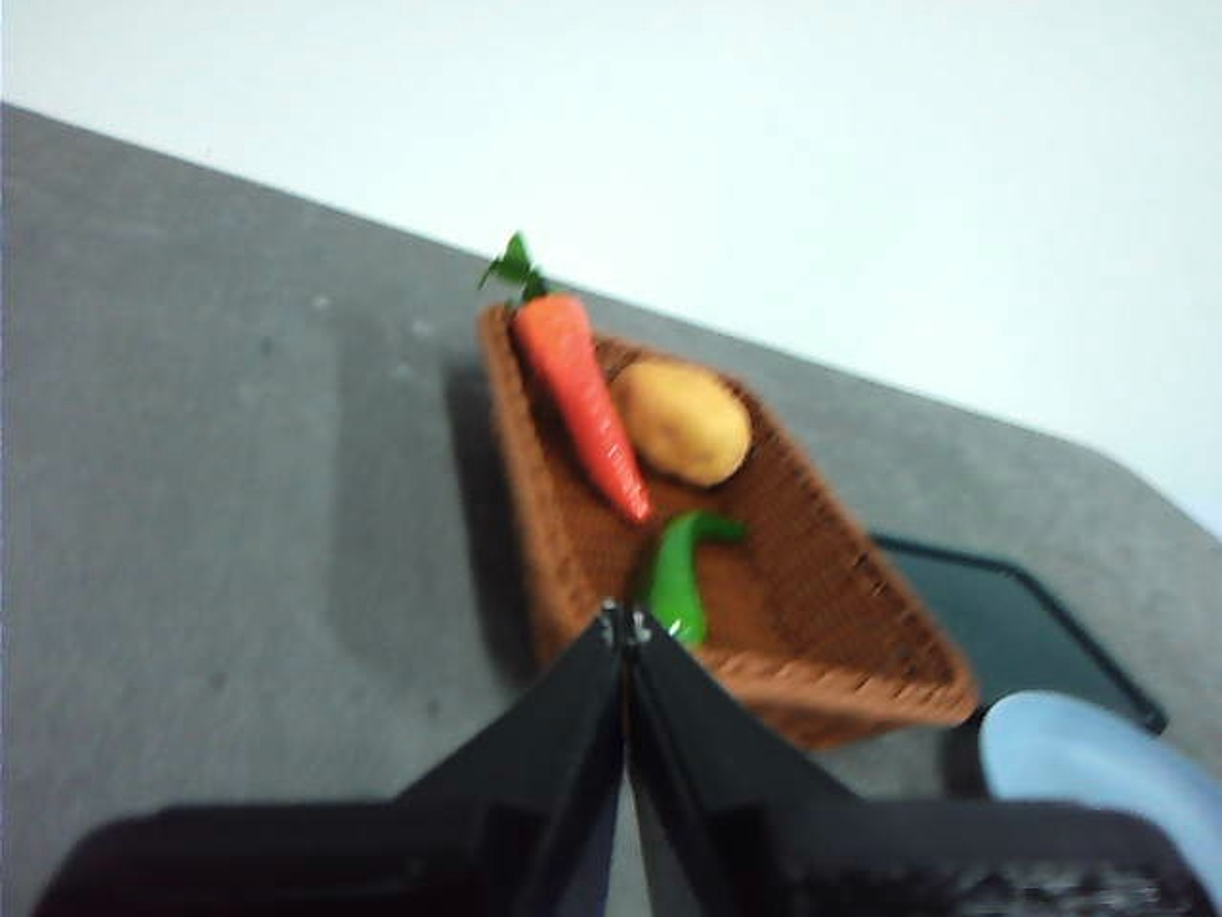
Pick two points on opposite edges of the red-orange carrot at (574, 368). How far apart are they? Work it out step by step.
True size ~ 17.5 cm
Edges: (510, 247), (650, 513)
Size in the image = sqrt((650 - 510)**2 + (513 - 247)**2) = 301 px
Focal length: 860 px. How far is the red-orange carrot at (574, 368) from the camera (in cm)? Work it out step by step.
Distance = focal length * true size / size in the image = 860 * 17.5 / 301 = 50.0 cm
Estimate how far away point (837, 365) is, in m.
0.95
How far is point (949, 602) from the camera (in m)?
0.56
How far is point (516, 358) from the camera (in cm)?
48.3
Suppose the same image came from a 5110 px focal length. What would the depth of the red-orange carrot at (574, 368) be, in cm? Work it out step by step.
Distance = focal length * true size / size in the image = 5110 * 17.5 / 301 = 297.1 cm
